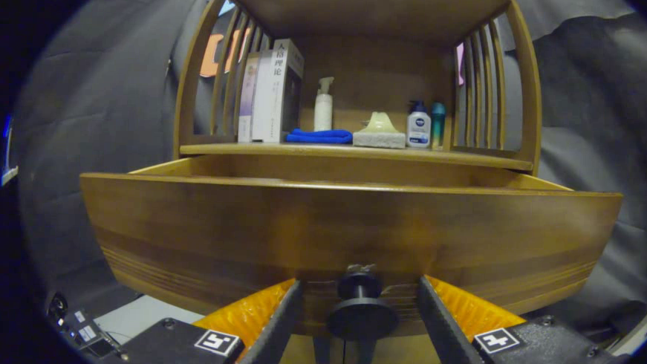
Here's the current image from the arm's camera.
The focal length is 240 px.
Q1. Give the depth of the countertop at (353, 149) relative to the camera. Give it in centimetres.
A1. It's about 29.1 cm away.

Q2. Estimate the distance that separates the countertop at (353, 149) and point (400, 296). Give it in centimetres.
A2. About 20.2 cm apart.

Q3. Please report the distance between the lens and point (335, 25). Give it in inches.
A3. 20.1 in, roughly.

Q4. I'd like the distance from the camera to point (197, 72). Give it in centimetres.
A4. I'd estimate 31.8 cm.

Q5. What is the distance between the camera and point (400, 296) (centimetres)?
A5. Roughly 14.0 cm from the viewpoint.

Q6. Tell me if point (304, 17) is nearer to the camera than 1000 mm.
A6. Yes.

